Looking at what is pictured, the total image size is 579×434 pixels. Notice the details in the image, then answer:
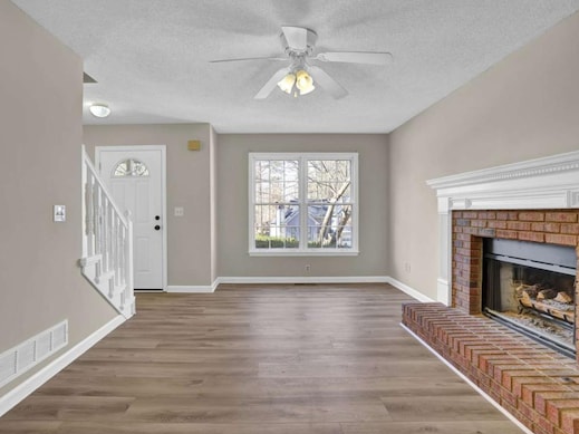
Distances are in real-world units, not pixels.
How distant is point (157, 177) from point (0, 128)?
3.13 metres

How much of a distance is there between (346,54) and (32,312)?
8.37 feet

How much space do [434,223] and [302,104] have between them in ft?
6.52

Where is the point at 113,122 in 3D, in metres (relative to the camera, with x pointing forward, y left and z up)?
(4.93, 2.38, 1.28)

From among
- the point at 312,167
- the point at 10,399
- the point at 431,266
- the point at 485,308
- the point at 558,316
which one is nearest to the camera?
the point at 10,399

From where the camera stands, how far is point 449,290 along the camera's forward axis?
3.79 metres

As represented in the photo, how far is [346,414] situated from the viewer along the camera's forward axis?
2.13 m

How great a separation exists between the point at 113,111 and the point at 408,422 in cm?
427

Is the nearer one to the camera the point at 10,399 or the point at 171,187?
the point at 10,399

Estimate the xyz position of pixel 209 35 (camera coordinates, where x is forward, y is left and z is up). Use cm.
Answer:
(249, 55, 123)

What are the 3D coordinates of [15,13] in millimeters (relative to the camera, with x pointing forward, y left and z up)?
(2125, 1631, 1206)

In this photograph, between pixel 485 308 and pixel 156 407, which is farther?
pixel 485 308

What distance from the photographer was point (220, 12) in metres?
2.22

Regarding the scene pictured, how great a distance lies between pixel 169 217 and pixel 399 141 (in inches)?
134

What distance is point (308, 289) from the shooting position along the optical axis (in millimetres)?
5361

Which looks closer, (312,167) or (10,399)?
(10,399)

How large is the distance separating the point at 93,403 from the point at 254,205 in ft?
12.8

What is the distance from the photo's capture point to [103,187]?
3.40 m

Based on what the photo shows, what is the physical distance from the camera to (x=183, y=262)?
5.18 m

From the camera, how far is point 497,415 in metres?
2.16

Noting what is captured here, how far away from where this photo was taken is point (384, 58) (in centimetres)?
239

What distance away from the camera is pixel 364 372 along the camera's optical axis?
2.66m

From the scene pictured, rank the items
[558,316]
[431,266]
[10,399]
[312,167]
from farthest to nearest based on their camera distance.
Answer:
[312,167]
[431,266]
[558,316]
[10,399]
